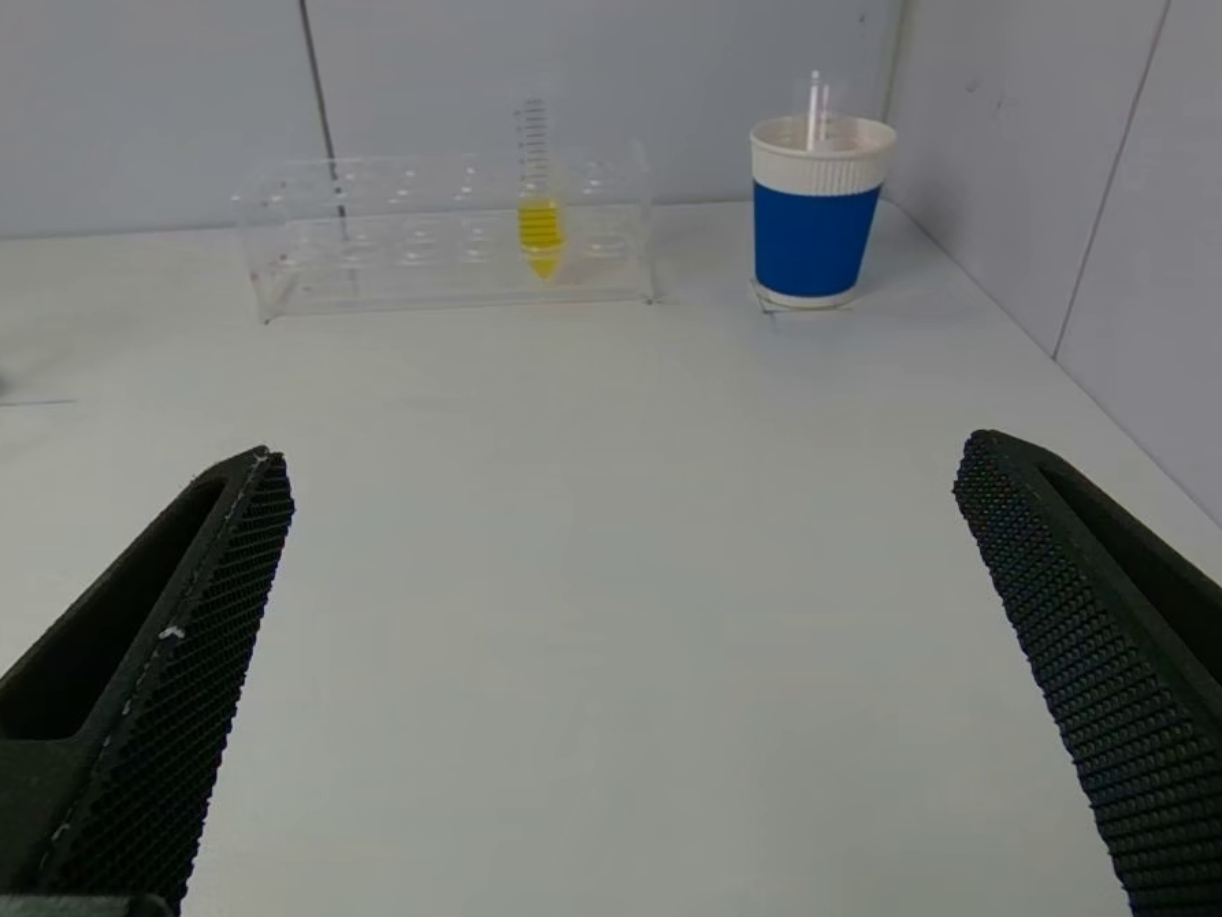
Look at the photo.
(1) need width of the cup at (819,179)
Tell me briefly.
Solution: Close to 63 millimeters.
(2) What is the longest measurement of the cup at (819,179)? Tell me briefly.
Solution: About 101 millimeters, I think.
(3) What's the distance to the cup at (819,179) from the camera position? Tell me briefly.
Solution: 459 millimeters.
